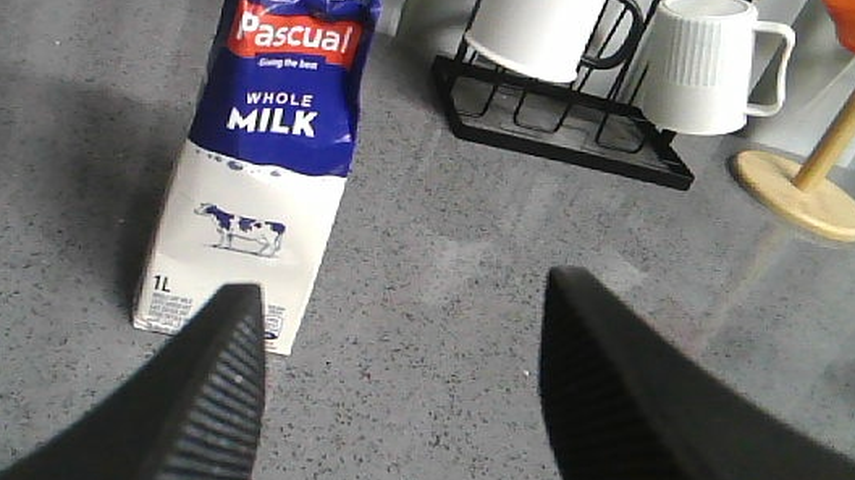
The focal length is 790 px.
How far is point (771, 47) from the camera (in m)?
0.740
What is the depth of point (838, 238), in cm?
73.3
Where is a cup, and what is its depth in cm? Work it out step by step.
Position in the image: (702, 33)
Endpoints: (648, 56), (784, 75)
Apparent size = sqrt((784 - 648)^2 + (75 - 56)^2) = 137 px
Real size: about 10.8 cm
Distance = focal length * real size / apparent size = 790 * 10.8 / 137 = 62.3 cm
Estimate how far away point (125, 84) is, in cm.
54.4
